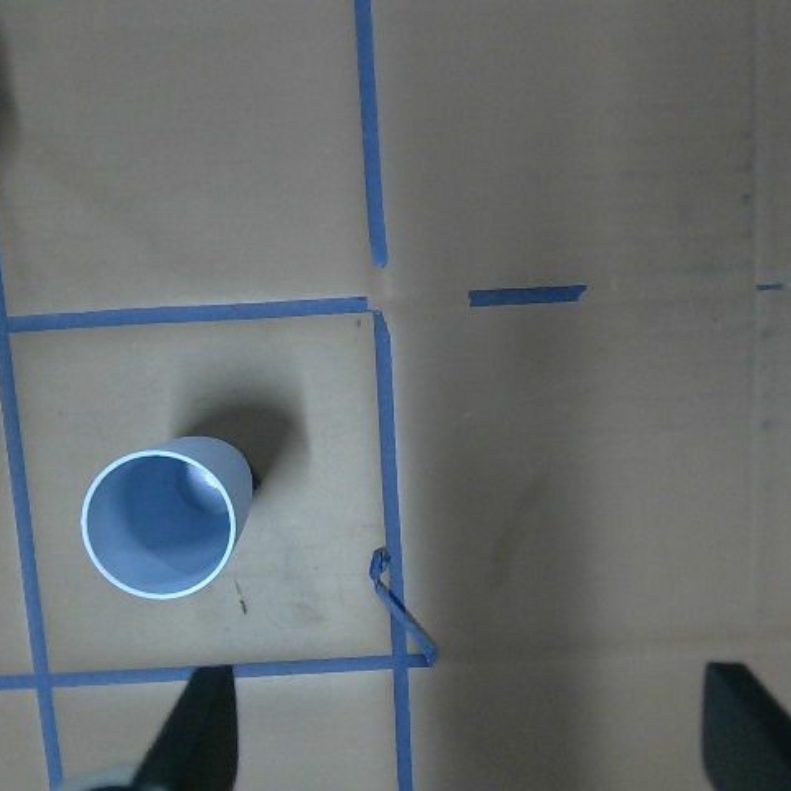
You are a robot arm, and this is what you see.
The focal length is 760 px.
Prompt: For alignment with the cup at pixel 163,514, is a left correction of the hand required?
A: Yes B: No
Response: A

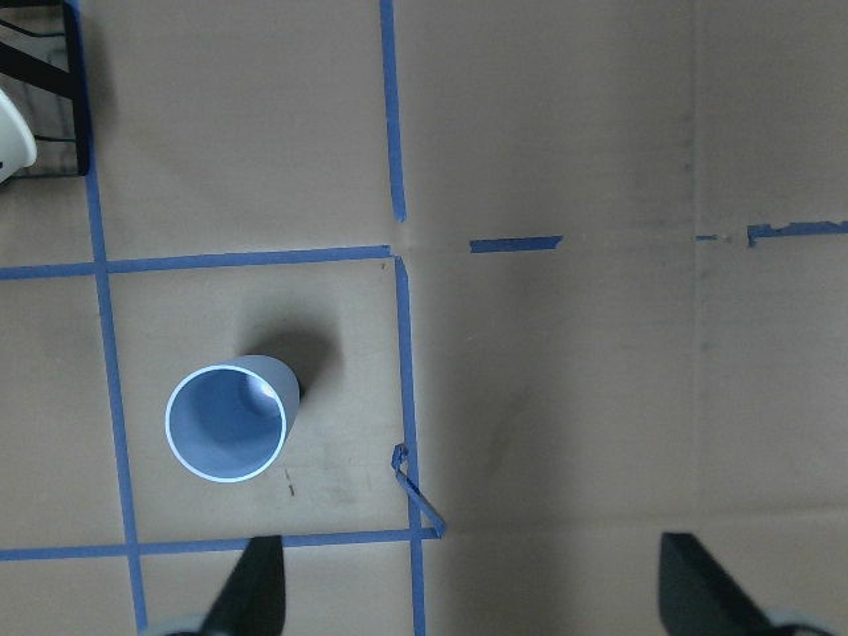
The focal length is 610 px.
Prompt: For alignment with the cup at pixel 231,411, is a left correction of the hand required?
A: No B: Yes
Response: B

